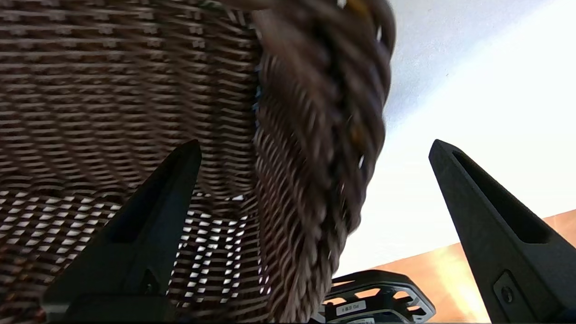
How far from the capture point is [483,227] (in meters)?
0.09

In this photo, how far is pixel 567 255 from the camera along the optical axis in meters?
0.07

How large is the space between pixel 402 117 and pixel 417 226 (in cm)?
12.8

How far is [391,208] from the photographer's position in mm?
283

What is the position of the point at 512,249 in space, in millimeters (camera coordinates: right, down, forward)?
(59, 23, 78)

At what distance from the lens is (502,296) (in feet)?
0.28

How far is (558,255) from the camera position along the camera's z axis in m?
0.07

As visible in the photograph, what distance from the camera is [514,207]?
9.0cm

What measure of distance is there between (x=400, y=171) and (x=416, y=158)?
1.7cm

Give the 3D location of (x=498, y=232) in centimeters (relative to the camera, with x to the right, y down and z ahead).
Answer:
(5.9, 2.0, 8.4)

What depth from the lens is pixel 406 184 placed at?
26.6cm

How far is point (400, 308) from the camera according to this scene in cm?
34.4

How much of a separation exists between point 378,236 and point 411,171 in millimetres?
85

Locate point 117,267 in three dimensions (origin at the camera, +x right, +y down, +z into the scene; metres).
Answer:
(-0.040, 0.025, 0.070)

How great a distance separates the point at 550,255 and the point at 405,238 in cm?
24.5

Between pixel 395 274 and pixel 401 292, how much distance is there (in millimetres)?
24

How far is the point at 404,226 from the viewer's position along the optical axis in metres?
0.30
